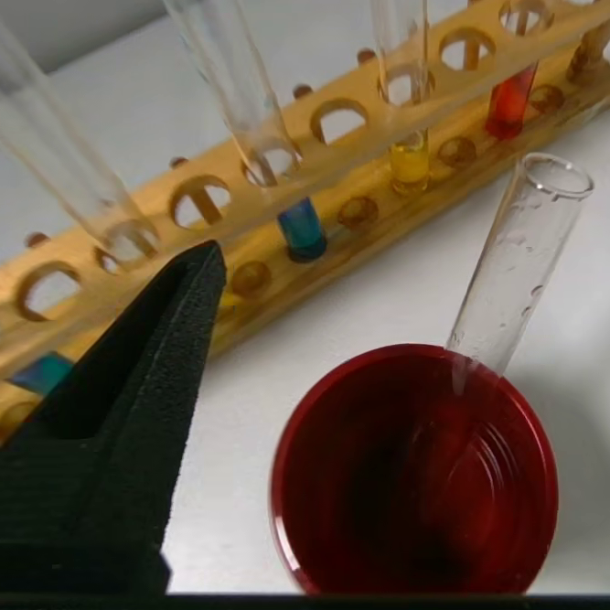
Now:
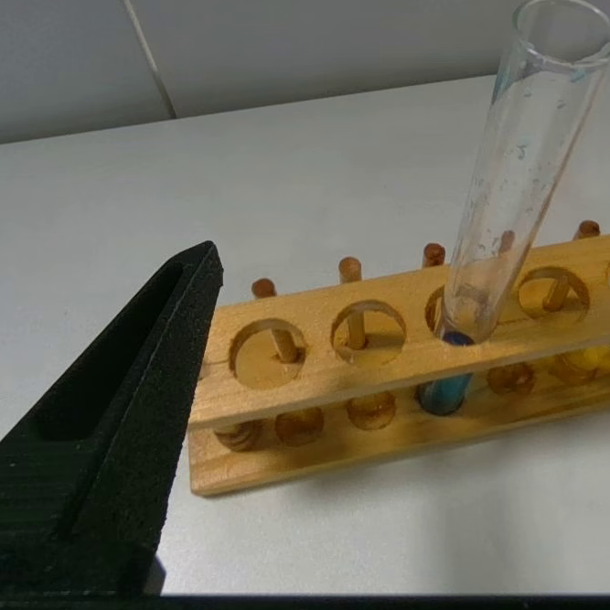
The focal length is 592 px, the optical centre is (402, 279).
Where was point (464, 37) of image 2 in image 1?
[46, 23]
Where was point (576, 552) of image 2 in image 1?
[233, 473]
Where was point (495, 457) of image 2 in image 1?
hidden
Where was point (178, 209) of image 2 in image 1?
out of view
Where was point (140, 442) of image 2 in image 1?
on the gripper
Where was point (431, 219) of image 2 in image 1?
[62, 219]
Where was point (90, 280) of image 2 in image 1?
out of view
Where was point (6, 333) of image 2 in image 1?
out of view
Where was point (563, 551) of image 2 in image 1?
[222, 476]
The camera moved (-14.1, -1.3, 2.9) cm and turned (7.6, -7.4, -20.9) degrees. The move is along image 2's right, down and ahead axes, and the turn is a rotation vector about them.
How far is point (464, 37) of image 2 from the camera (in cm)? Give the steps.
Same point in image 1: (46, 23)
Lens distortion: small
With the camera's turn undone = (46, 23) rotated by (-7.6, 7.4, 20.9) degrees = (244, 38)
Shift in x = 244 − 464 = -220 px
Pixels from centre = 244 − 402 = -158 px
Depth = (focal length × move right − pixels from centre × move ahead) ÷ shift = (592 × (-14.1) − (-158) × 2.9) ÷ (-220) = (-8347.2 − (-458.2)) ÷ (-220) = -7889 ÷ (-220) = 35.9 cm
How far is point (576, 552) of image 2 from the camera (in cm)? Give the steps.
Same point in image 1: (233, 473)
Lens distortion: small
With the camera's turn undone = (233, 473) rotated by (-7.6, 7.4, 20.9) degrees = (234, 492)
Shift in x = 234 − 576 = -342 px
Pixels from centre = 234 − 402 = -168 px
Depth = (focal length × move right − pixels from centre × move ahead) ÷ shift = (592 × (-14.1) − (-168) × 2.9) ÷ (-342) = (-8347.2 − (-487.2)) ÷ (-342) = -7860 ÷ (-342) = 23.0 cm
